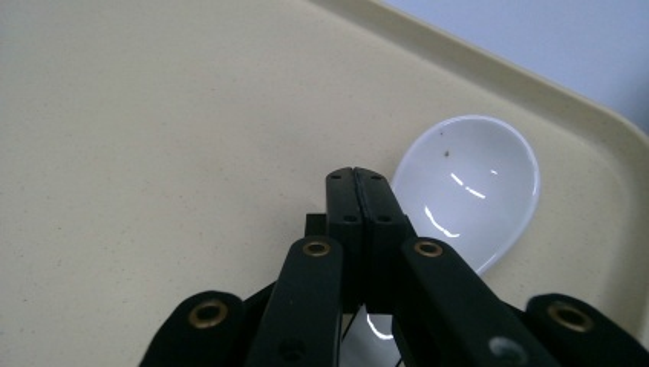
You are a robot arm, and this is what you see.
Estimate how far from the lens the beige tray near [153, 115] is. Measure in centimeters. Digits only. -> 13.9
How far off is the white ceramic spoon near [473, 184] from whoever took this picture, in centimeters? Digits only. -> 12.6
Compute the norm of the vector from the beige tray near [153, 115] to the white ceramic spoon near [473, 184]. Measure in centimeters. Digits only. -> 13.2
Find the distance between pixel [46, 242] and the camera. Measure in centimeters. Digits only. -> 11.3
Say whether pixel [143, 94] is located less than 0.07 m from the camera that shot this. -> no
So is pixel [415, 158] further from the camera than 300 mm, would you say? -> no
